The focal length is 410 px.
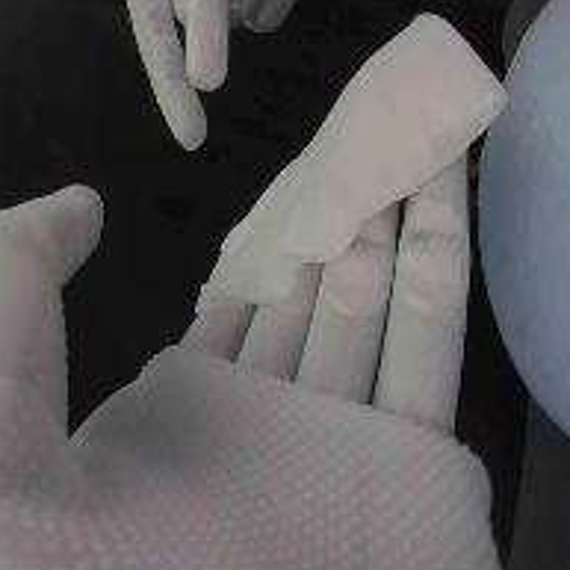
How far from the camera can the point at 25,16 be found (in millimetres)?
955

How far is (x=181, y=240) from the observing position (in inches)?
29.11

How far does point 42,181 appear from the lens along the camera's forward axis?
29.59 inches

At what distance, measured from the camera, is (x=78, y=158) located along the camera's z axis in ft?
2.57

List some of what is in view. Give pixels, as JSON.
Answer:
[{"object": "mask", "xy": [370, 149]}]

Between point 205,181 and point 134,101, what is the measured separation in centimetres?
26.6

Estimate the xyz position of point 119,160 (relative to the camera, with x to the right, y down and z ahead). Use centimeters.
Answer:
(-35.0, -20.9, 78.8)

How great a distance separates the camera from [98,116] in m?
0.83

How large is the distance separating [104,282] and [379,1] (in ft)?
2.83

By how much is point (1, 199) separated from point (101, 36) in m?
0.49

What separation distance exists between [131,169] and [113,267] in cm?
19.0

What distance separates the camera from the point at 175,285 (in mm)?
705

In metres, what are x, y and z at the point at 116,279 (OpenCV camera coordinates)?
(-0.305, -0.002, 0.695)

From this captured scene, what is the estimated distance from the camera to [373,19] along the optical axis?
0.93 meters

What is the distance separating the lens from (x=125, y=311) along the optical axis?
676 mm
